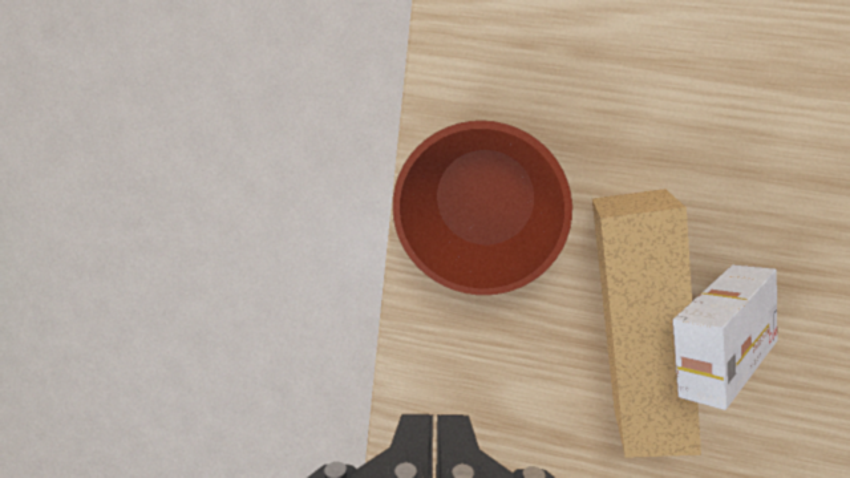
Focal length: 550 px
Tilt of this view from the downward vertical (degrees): 20
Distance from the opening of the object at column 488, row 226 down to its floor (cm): 3
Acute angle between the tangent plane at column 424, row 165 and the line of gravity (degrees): 24
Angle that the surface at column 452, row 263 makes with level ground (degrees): 65
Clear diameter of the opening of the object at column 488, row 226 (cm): 9
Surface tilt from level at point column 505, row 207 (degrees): 0
